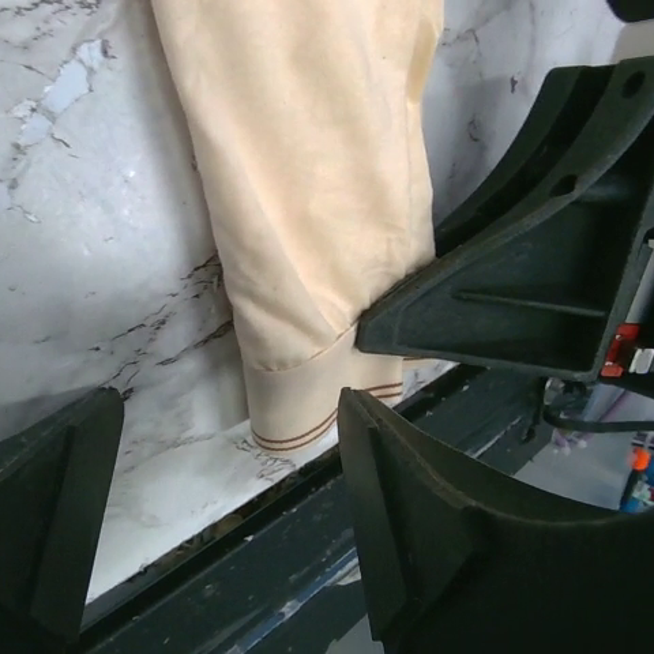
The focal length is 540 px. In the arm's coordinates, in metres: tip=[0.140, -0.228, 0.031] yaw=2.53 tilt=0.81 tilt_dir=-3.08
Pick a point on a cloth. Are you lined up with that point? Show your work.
Cloth: pixel (301, 91)
Where the gripper would land if lowered vertically: (177, 369)
Error right in the picture ≈ 0.031 m
Error up in the picture ≈ 0.079 m
Picture right, in the arm's axes = (cos(yaw), sin(yaw)) = (cos(2.53), sin(2.53)) = (-0.819, 0.574)
Picture up, in the arm's axes = (-sin(yaw), cos(yaw)) = (-0.574, -0.819)
Move = error right × picture right + error up × picture up = 0.031 × (-0.819, 0.574) + 0.079 × (-0.574, -0.819) = (-0.071, -0.047) m
Target = tip + move = (0.140, -0.228) + (-0.071, -0.047) = (0.069, -0.275) m
Length of the move = √((-0.071)² + (-0.047)²) = 0.085 m
Lined up (within 0.02 m)? 0.085 ≥ 0.02, so no
